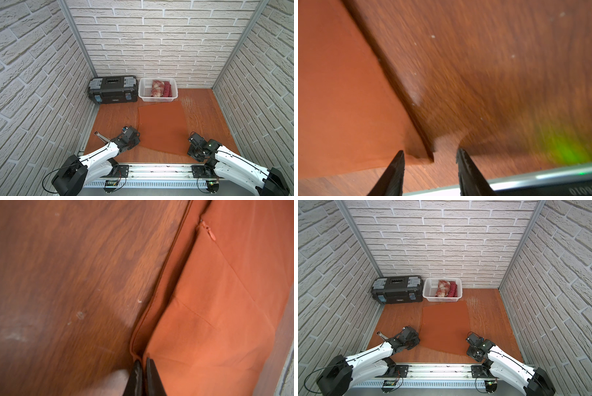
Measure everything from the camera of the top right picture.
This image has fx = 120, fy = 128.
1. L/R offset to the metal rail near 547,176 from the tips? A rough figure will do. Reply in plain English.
The off-center distance of the metal rail near 547,176 from the gripper centerline is 8 centimeters right.
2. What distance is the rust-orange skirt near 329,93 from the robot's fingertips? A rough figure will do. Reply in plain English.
The rust-orange skirt near 329,93 lies roughly 9 centimeters from the fingertips.
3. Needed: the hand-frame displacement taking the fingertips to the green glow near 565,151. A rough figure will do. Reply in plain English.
The move that takes the tool tip to the green glow near 565,151, in its own frame, is 9 centimeters right, 2 centimeters up and 1 centimeter back.
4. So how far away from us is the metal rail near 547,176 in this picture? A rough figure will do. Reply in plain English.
From the viewpoint of this photo, the metal rail near 547,176 is 9 centimeters away.
